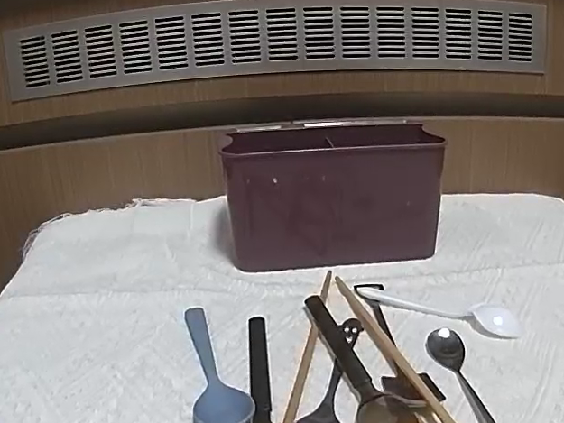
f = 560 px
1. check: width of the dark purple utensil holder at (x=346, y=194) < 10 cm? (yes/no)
No
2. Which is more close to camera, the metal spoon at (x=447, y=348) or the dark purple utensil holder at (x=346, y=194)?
The closer one is the metal spoon.
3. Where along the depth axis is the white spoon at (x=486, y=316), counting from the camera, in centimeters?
Roughly 37.5 cm from the viewpoint.
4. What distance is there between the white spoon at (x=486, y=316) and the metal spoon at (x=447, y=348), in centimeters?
That's roughly 4.9 cm.
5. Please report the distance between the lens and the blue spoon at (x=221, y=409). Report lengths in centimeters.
30.4 cm or so.
